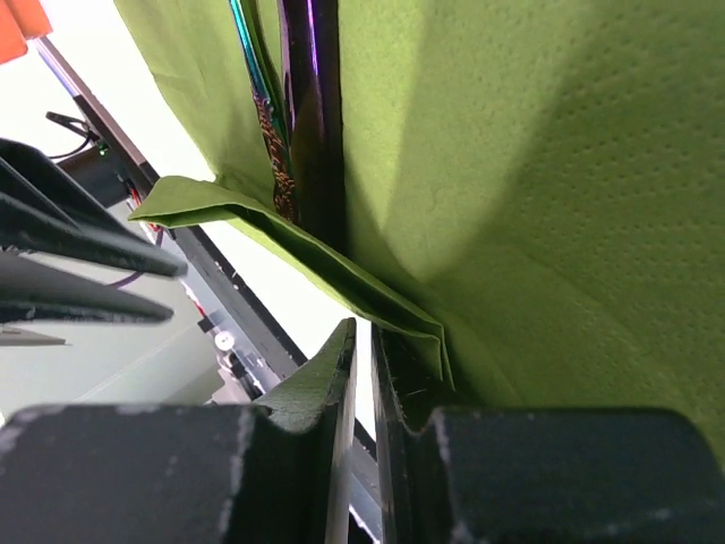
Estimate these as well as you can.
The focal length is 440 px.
1. Distance of the point at (590, 350) relative to the point at (361, 202) in inches? Tell me briefly.
Roughly 2.3 inches.
2. I'm wondering how far the point at (471, 116) is from the point at (68, 351). In inches, please. Tell me briefly.
Roughly 70.6 inches.
3. What's the distance from my viewpoint to the point at (286, 145) in inches? Tell me briefly.
Somewhere near 4.7 inches.
4. How far is the point at (68, 351) from me, looking through this camera in inches? Tell me briefly.
The camera is 59.0 inches from the point at (68, 351).
5. What is the direct line distance between the point at (44, 289) and the point at (286, 145) in inches? Tell me briefly.
They're about 3.6 inches apart.
6. the camera and the point at (316, 379) less than 9 inches apart?
Yes
